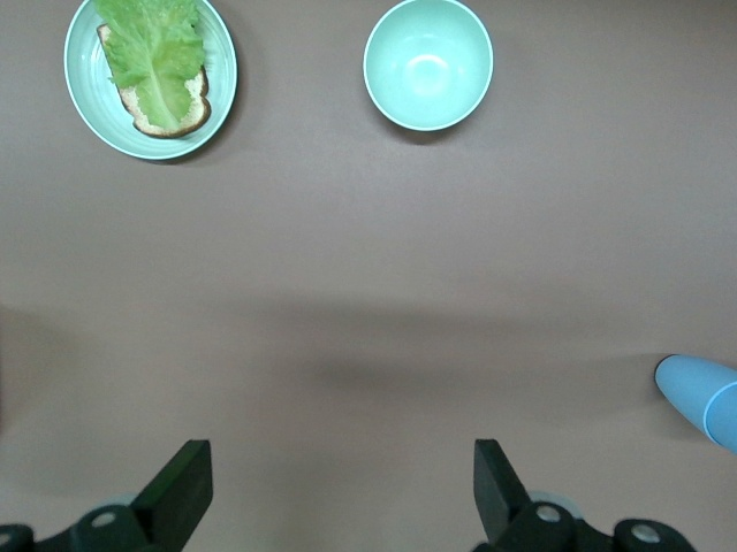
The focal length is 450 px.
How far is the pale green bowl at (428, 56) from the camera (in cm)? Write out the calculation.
Physical size ~ 13.5 cm
Edge pixels: (364, 65), (492, 65)
Size in pixels = 492 - 364 = 128 px
Depth = focal length * physical size / size in pixels = 450 * 13.5 / 128 = 47.5 cm
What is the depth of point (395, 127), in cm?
52.4
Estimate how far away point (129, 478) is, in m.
0.611
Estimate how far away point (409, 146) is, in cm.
52.7
